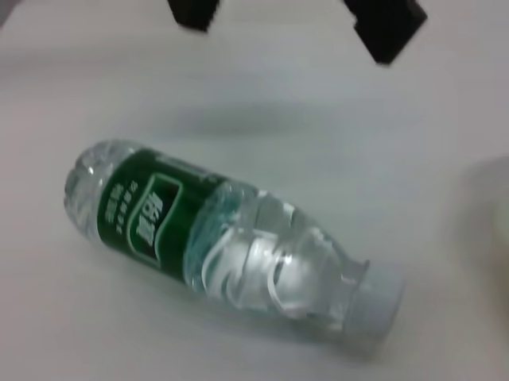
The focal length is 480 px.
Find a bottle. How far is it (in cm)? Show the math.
Location: (231, 237)
Edges: (68, 175), (396, 309)
Apparent size = √((396 − 68)² + (309 − 175)²) = 354 px
True size ≈ 18.0 cm
Distance = focal length × true size / apparent size = 480 × 18.0 / 354 = 24.4 cm
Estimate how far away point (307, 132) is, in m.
0.377
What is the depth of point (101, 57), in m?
0.466
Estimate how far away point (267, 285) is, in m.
0.222
